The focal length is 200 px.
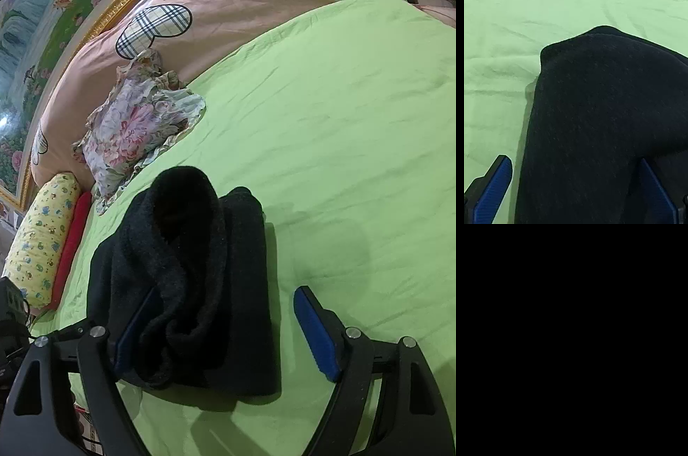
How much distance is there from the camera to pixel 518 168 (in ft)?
0.473

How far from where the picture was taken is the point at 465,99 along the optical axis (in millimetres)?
150

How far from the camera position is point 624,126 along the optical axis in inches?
4.35

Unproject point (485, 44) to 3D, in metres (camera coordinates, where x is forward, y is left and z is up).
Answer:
(0.175, 0.089, 0.066)

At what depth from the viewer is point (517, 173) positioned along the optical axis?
0.142 metres

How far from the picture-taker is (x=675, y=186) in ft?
0.275

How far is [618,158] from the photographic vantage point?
10.9cm

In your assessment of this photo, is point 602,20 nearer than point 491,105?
No

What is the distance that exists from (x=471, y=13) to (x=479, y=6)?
0.048 feet

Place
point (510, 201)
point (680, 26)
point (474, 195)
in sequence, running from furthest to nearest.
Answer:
point (680, 26), point (510, 201), point (474, 195)

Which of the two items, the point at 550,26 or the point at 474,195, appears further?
the point at 550,26

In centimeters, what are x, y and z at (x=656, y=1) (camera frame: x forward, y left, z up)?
(30.6, -14.9, 20.2)

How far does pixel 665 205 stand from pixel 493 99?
0.145 meters

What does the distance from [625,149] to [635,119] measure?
1.8 centimetres

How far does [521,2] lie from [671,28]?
23.3cm

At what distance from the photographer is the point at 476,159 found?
0.135 meters

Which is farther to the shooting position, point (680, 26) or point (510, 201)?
point (680, 26)

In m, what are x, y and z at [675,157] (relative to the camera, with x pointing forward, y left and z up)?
(0.113, -0.062, -0.029)

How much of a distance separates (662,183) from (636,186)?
0.076 feet

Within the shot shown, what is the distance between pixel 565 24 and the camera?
0.216m

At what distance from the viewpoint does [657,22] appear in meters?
0.276

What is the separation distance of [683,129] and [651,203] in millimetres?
50

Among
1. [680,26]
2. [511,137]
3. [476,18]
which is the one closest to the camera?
[511,137]
